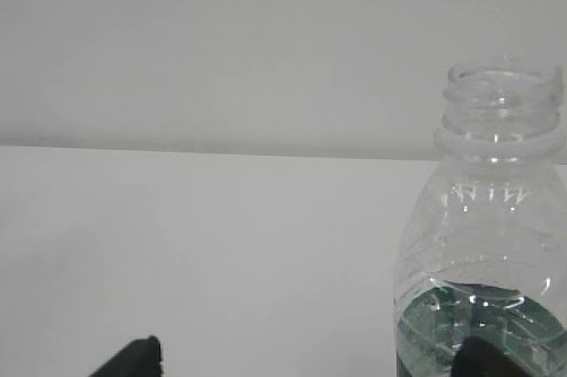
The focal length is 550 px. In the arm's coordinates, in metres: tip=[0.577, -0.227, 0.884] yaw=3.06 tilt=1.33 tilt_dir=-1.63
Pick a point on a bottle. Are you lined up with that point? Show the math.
Bottle: pixel (504, 252)
Where the gripper would land if lowered vertically: below the image
Offset right in the image: about 0.123 m
Offset up in the image: about 0.194 m
Image right, in the arm's axes = (cos(yaw), sin(yaw)) = (cos(3.06), sin(3.06)) = (-0.997, 0.082)
Image up, in the arm's axes = (-sin(yaw), cos(yaw)) = (-0.082, -0.997)
Move = offset right * image right + offset up * image up = 0.123 * (-0.997, 0.082) + 0.194 * (-0.082, -0.997) = (-0.139, -0.183) m
New position = tip + move = (0.577, -0.227) + (-0.139, -0.183) = (0.438, -0.410) m
Distance to move = sqrt((-0.139)^2 + (-0.183)^2) = 0.230 m
Lined up (within 0.02 m)? 0.230 >= 0.02, so no
